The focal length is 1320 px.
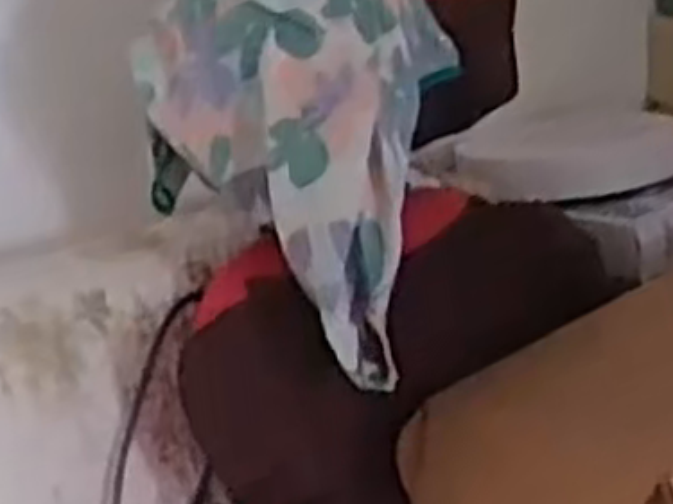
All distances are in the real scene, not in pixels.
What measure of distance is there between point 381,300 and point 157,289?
189 millimetres

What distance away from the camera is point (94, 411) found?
962mm

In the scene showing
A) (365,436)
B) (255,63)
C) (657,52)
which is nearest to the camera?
(255,63)

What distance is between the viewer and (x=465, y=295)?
1138 mm

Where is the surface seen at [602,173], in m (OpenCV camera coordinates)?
(0.279, -0.083, 1.366)

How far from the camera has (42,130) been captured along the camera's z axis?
3.703 feet

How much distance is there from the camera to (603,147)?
144.2 cm

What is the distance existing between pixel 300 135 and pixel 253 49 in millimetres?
64

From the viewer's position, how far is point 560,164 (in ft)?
4.67

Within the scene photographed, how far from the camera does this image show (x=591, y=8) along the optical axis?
5.805 ft

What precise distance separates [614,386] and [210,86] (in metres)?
0.41

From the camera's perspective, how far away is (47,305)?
971 mm

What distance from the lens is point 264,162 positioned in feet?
2.94

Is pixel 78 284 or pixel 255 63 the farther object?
pixel 78 284

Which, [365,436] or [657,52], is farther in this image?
[657,52]

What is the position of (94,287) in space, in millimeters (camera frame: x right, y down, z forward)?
(-179, 27, 999)

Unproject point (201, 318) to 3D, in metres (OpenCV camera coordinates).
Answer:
(-0.101, 0.050, 1.007)

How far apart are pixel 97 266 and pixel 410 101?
27.5cm

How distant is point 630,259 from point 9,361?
563 millimetres

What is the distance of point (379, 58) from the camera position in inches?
35.38

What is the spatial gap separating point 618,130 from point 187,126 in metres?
0.73

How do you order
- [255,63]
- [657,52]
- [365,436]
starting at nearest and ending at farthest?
[255,63] < [365,436] < [657,52]
